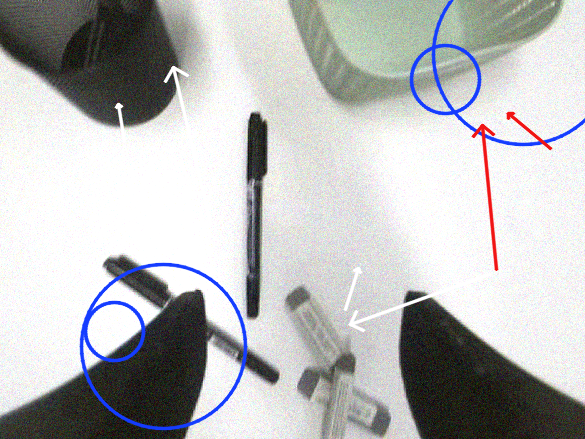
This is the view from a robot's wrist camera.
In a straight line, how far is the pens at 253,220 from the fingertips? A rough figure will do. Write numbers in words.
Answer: Eight inches
